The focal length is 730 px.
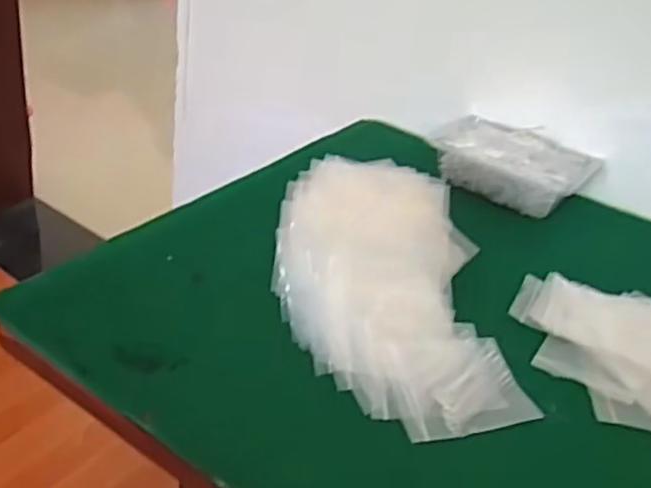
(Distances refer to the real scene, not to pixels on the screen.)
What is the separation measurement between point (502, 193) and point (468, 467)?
0.389m

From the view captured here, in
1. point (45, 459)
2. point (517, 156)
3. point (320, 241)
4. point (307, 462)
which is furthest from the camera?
point (45, 459)

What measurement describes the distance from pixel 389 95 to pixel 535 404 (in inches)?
22.25

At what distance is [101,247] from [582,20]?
610mm

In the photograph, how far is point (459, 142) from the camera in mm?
857

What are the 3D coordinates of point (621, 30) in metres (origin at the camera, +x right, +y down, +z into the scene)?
(0.336, -0.243, 0.852)

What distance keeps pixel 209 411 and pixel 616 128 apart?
60.7cm

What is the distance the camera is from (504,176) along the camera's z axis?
824mm

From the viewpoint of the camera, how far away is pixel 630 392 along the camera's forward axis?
1.957 ft

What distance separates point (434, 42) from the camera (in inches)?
38.86

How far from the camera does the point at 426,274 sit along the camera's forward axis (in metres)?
0.625

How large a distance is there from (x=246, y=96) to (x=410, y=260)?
0.581m

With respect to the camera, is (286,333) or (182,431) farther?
(286,333)

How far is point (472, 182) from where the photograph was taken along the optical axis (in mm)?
851

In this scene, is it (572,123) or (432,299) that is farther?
(572,123)

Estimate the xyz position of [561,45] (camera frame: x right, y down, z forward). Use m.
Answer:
(0.284, -0.239, 0.898)

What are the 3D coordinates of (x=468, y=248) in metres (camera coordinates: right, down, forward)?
(0.137, 0.004, 0.710)

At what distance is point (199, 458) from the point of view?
19.53 inches

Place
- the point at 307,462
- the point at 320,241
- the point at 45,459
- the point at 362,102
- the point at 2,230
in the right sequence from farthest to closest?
1. the point at 2,230
2. the point at 45,459
3. the point at 362,102
4. the point at 320,241
5. the point at 307,462

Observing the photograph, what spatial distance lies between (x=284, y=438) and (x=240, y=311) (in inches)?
5.56

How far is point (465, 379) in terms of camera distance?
22.71 inches

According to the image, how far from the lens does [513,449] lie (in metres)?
0.541

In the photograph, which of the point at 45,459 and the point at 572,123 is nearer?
the point at 572,123
